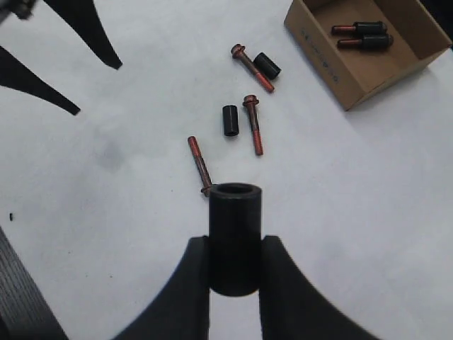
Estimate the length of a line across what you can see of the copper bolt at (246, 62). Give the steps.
Real size ≈ 7.1 cm
Opposite edges: (234, 45), (267, 91)
Apparent size = √((267 - 234)² + (91 - 45)²) = 57 px
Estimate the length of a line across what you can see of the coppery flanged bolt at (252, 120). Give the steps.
Real size ≈ 6.9 cm
Opposite edges: (250, 95), (255, 151)
Apparent size = √((255 - 250)² + (151 - 95)²) = 56 px
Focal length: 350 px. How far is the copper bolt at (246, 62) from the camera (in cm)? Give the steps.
Distance from the camera = focal length · real size / apparent size = 350 · 7.1 / 57 = 43.6 cm
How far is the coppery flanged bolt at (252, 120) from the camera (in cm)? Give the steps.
Distance from the camera = focal length · real size / apparent size = 350 · 6.9 / 56 = 43.1 cm
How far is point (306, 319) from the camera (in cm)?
7.1
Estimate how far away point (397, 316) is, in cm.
38.5
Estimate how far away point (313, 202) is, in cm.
41.0
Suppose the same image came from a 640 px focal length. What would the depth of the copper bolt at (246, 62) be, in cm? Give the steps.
Distance from the camera = focal length · real size / apparent size = 640 · 7.1 / 57 = 79.7 cm
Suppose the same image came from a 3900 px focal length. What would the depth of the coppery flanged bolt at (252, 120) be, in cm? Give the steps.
Distance from the camera = focal length · real size / apparent size = 3900 · 6.9 / 56 = 480.5 cm
